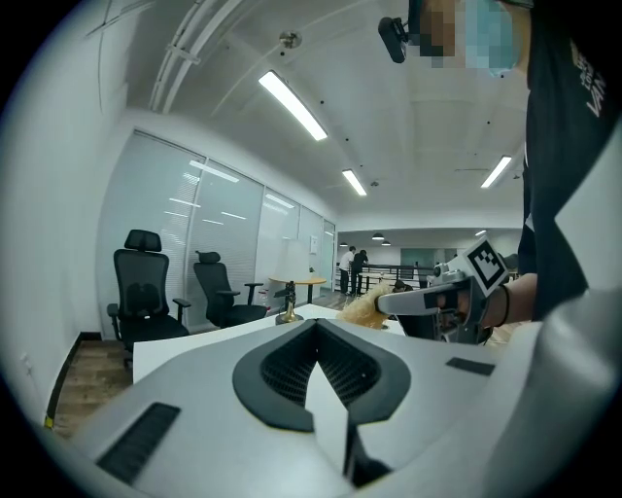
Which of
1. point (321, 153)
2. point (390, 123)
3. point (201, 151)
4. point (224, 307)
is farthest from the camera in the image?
point (321, 153)

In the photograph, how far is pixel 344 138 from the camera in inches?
108.90

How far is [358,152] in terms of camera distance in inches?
123.64

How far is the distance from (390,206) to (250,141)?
414.3 centimetres

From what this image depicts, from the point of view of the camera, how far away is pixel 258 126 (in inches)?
90.14

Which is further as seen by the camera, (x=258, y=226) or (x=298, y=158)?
(x=298, y=158)

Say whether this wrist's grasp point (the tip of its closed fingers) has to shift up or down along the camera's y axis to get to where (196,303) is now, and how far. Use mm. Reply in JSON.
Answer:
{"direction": "down", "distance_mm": 698}

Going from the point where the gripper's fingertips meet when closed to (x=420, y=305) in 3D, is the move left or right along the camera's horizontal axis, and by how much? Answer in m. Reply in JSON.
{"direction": "right", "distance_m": 0.125}

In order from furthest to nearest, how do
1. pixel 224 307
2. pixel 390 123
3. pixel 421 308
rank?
pixel 390 123, pixel 224 307, pixel 421 308

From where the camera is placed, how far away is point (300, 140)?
2765mm

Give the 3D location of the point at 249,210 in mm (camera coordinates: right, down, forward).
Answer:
(-1055, -617, 2304)

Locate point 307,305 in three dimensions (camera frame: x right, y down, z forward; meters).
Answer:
(-0.032, 0.388, 0.931)

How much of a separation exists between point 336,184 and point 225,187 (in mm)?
3262

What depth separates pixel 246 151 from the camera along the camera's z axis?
217.2cm

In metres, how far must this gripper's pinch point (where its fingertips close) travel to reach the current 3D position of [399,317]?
0.16

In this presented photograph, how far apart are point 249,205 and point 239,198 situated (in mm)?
201

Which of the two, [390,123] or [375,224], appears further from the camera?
[375,224]

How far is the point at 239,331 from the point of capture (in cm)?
49.7

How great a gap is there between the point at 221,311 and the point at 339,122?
358.7cm

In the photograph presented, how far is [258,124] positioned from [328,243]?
11.924 ft

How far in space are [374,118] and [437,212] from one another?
10.161 ft

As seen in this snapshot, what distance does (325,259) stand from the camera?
4410mm

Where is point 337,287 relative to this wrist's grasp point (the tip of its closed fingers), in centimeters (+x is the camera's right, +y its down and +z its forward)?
(92.2, 141.8, 511.6)

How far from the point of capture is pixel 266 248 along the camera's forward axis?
2598mm

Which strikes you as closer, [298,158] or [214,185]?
[214,185]

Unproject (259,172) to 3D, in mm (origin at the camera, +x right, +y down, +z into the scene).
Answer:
(-967, -1382, 2452)

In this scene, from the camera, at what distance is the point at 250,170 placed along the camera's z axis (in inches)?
89.66
